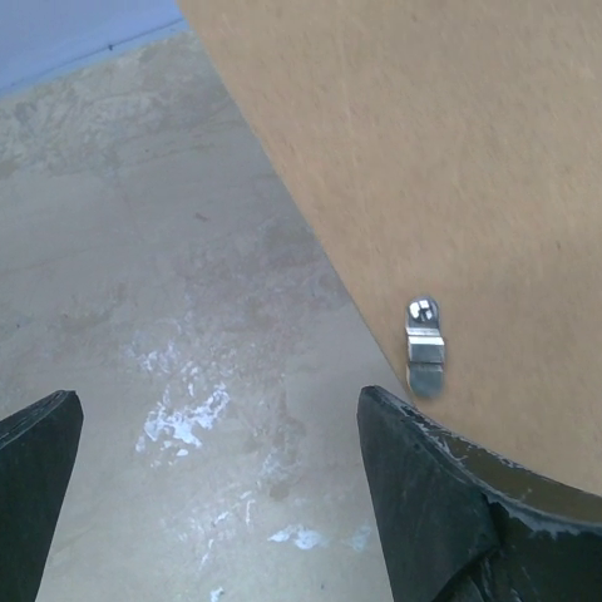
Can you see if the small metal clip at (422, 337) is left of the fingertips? Nope
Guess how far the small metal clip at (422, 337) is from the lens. Along the camera's viewing axis, the small metal clip at (422, 337) is 123 millimeters out.
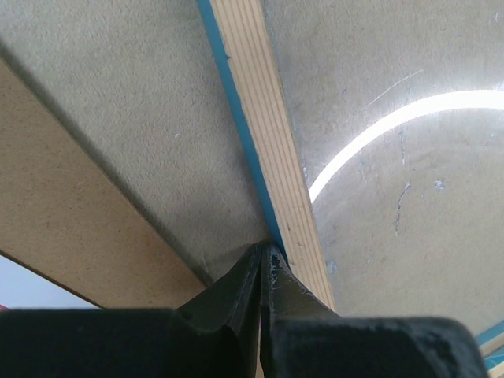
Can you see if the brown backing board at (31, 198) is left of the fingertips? Yep
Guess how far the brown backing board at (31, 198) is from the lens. Along the camera's viewing axis, the brown backing board at (31, 198) is 108 millimeters out.
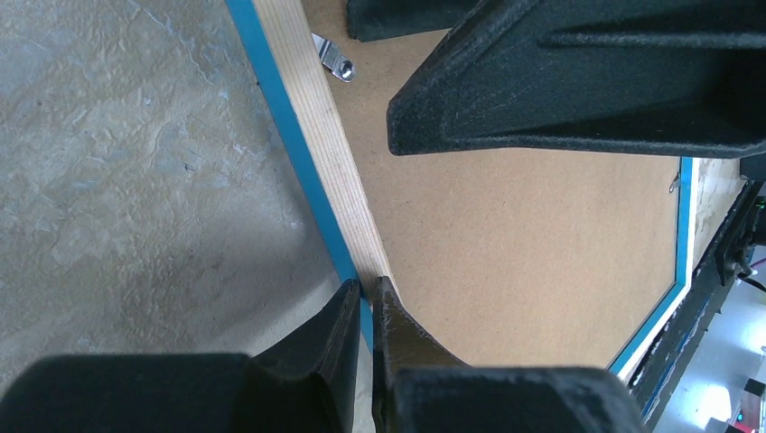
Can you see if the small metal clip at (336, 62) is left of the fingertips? Yep
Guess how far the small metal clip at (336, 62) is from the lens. Along the camera's viewing axis, the small metal clip at (336, 62) is 133 millimeters out.
